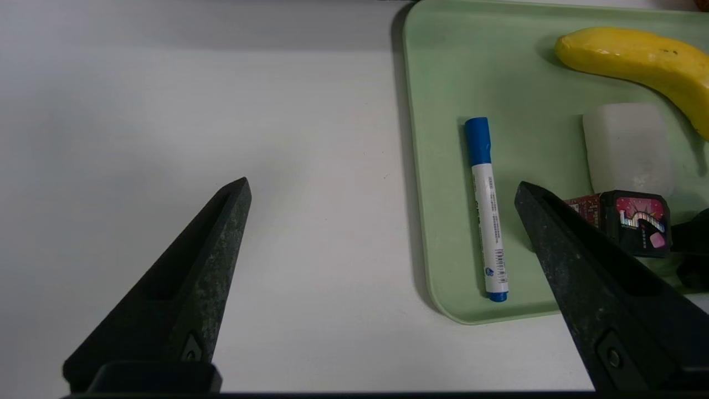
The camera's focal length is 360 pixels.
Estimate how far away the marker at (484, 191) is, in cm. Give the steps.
True span ≈ 14.3 cm
Edges: (475, 118), (499, 301)
Apparent span = √((499 - 475)² + (301 - 118)²) = 185 px
Distance from the camera = focal length × true span / apparent span = 360 × 14.3 / 185 = 27.8 cm
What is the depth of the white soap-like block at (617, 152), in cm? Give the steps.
True span ≈ 6.8 cm
Edges: (587, 157), (669, 146)
Apparent span = √((669 - 587)² + (157 - 146)²) = 83 px
Distance from the camera = focal length × true span / apparent span = 360 × 6.8 / 83 = 29.5 cm
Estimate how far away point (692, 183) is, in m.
0.332
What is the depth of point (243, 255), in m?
0.256
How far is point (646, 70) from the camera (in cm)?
30.9
